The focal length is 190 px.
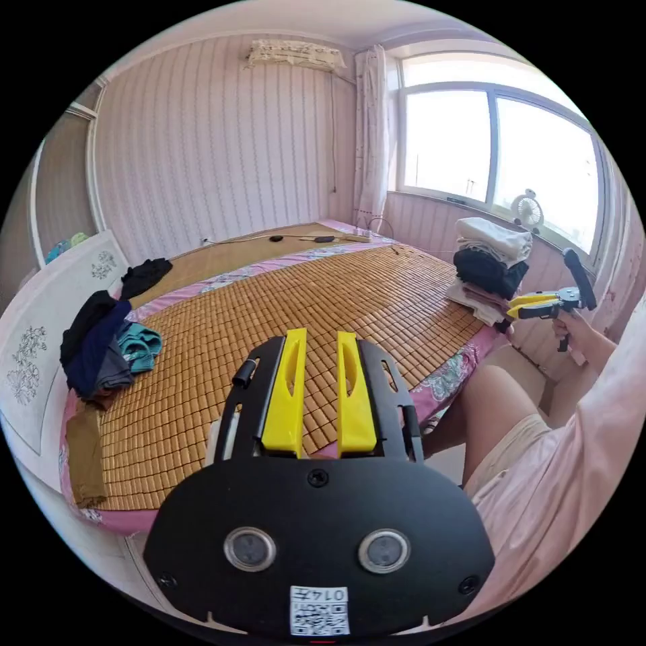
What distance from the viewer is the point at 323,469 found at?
0.156 feet

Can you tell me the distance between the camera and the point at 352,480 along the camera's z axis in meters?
0.04

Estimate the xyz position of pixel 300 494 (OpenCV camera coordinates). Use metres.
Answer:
(-0.007, 0.046, 0.040)

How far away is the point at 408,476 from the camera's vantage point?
44 millimetres

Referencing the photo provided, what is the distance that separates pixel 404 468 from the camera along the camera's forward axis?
47mm

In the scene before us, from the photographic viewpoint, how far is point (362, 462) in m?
0.05

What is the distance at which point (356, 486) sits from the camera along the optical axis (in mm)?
43

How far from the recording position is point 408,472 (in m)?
0.04

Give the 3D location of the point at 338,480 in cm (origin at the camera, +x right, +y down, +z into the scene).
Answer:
(0.3, 4.3, 4.5)

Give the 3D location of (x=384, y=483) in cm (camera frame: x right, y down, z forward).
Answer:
(1.7, 4.5, 4.3)

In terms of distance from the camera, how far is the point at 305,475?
46mm

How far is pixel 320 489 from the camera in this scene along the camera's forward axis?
0.138 feet
